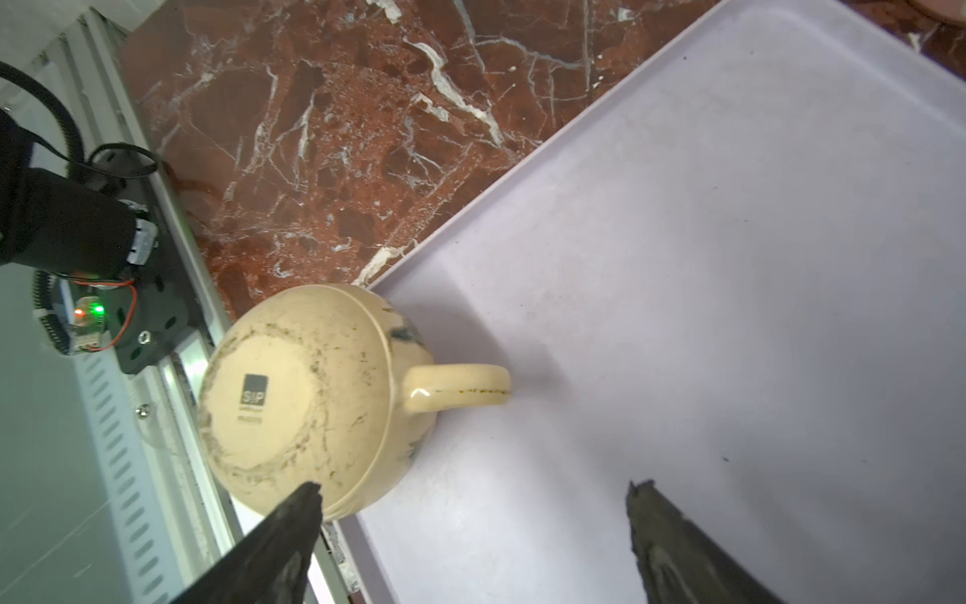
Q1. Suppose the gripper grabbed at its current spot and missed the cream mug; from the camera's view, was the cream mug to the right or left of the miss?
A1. left

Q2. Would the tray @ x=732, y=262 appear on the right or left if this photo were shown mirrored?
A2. left

